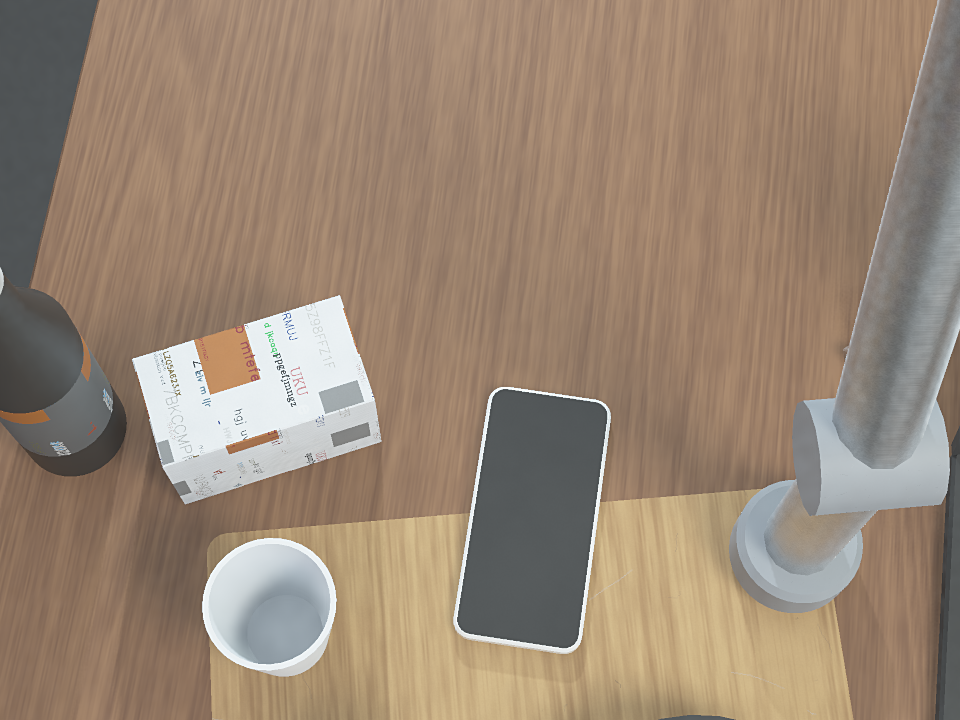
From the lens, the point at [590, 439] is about 94.5 centimetres away.
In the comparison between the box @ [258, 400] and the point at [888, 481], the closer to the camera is the point at [888, 481].
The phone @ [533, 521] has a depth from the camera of 92.8 centimetres.
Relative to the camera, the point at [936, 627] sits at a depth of 91.8 centimetres.
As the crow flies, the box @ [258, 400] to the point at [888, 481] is 33.8 centimetres.
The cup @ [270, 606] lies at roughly 91.5 centimetres from the camera.
